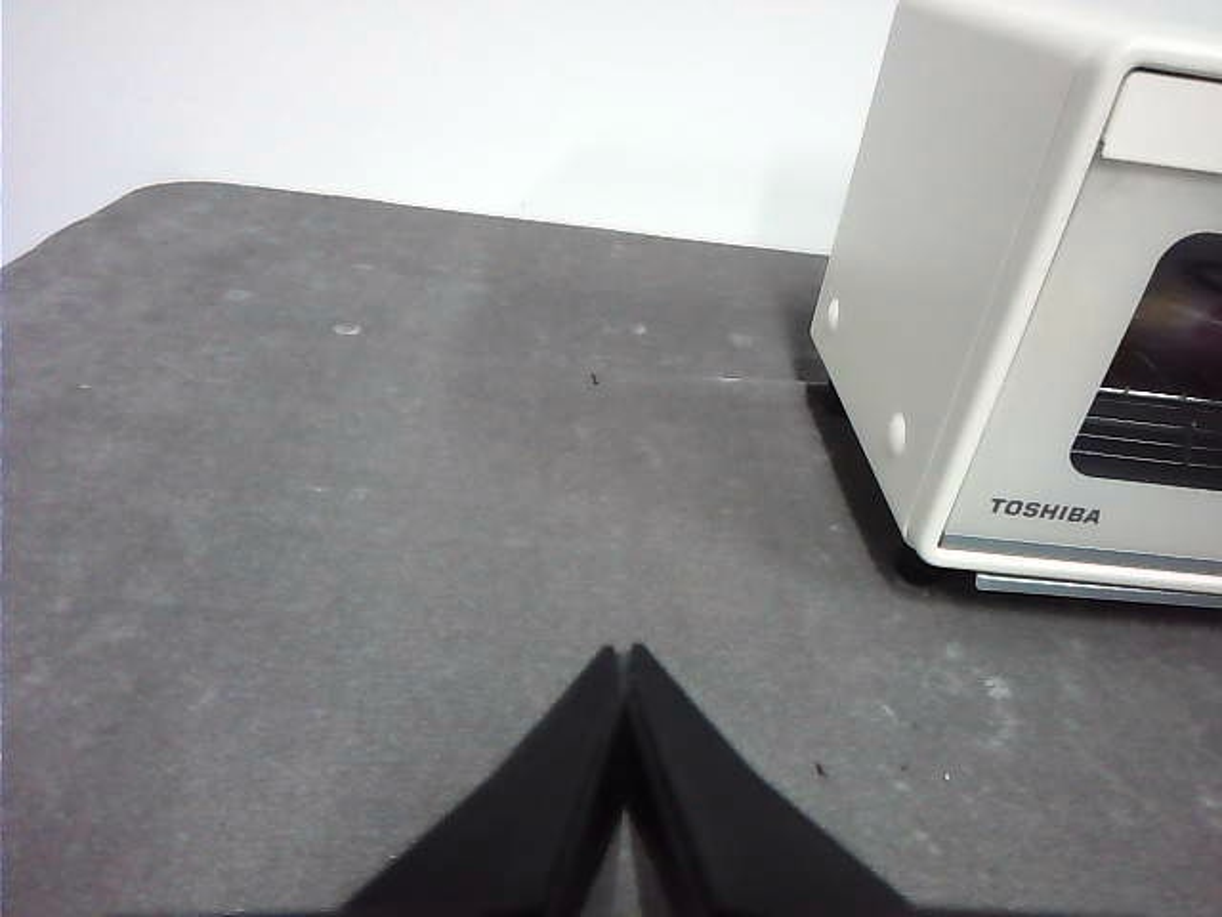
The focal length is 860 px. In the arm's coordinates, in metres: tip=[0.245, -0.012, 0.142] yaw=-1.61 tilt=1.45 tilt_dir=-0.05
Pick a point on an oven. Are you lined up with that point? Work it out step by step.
Oven: pixel (1032, 325)
Where the gripper would land if lowered straight down: below the image
Error right in the image ≈ 0.127 m
Error up in the image ≈ 0.169 m
Image right, in the arm's axes = (cos(yaw), sin(yaw)) = (cos(-1.61), sin(-1.61)) = (-0.039, -0.999)
Image up, in the arm's axes = (-sin(yaw), cos(yaw)) = (0.999, -0.039)
Move = error right × image right + error up × image up = 0.127 × (-0.039, -0.999) + 0.169 × (0.999, -0.039) = (0.164, -0.133) m
New position = tip + move = (0.245, -0.012) + (0.164, -0.133) = (0.409, -0.145) m
Length of the move = √(0.164² + (-0.133)²) = 0.211 m
Lined up (within 0.02 m)? 0.211 ≥ 0.02, so no
